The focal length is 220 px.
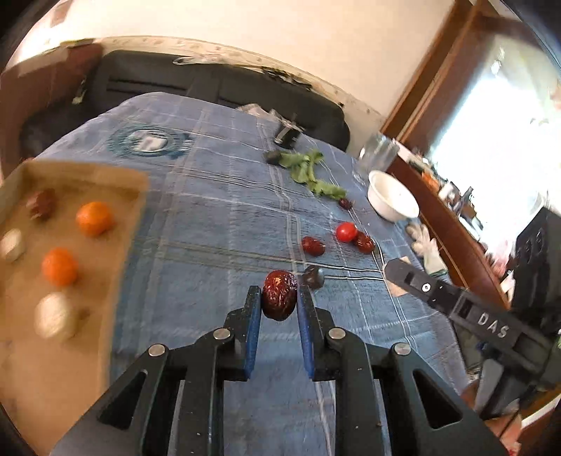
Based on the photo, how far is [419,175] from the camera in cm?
84.0

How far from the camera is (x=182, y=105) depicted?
445mm

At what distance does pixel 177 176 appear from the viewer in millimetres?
264

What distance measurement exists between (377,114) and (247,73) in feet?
3.375

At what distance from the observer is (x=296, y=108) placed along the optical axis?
3.782ft

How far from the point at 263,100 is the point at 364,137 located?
86.6 cm

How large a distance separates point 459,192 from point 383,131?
72.7 cm

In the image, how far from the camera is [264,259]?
23.1 cm

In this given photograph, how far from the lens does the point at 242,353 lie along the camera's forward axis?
70mm

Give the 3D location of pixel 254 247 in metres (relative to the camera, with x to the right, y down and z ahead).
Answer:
(-0.027, 0.013, 0.237)

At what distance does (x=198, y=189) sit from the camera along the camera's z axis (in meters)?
0.252

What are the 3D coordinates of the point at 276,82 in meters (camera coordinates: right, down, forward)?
(-0.015, -0.936, 1.076)

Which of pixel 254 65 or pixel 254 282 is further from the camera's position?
pixel 254 65

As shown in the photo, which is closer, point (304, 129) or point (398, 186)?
point (398, 186)

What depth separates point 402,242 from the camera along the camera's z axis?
406 mm

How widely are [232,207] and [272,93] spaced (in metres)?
1.163

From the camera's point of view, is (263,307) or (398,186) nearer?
(263,307)

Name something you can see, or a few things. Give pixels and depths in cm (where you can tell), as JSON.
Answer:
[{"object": "red date", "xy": [279, 294], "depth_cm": 11.5}, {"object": "cardboard box", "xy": [70, 351]}]
